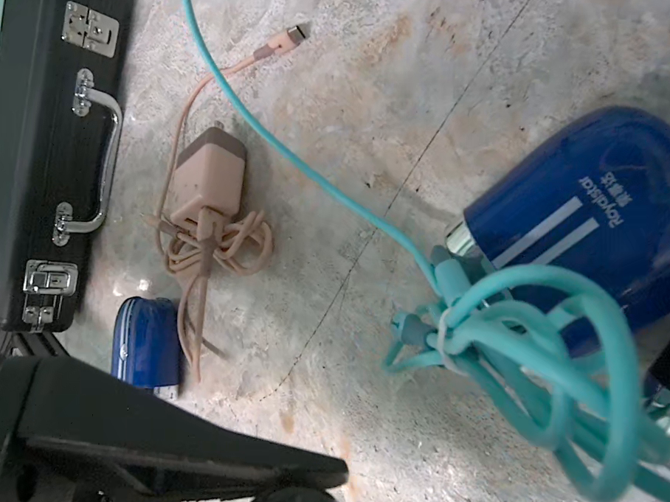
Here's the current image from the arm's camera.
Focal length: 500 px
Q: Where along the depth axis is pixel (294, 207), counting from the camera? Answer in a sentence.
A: That's 26.3 centimetres.
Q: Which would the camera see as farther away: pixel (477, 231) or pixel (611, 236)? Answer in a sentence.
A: It would be pixel (477, 231).
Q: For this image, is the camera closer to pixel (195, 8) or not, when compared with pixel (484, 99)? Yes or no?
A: No
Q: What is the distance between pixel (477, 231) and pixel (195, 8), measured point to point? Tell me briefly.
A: About 28.2 centimetres, straight-line.
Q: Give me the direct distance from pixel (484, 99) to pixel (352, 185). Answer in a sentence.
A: That's roughly 6.7 centimetres.
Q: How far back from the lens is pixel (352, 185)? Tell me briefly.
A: Estimated at 23.7 centimetres.
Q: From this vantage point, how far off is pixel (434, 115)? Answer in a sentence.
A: I'd estimate 21.1 centimetres.
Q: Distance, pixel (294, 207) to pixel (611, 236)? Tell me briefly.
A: roughly 15.6 centimetres
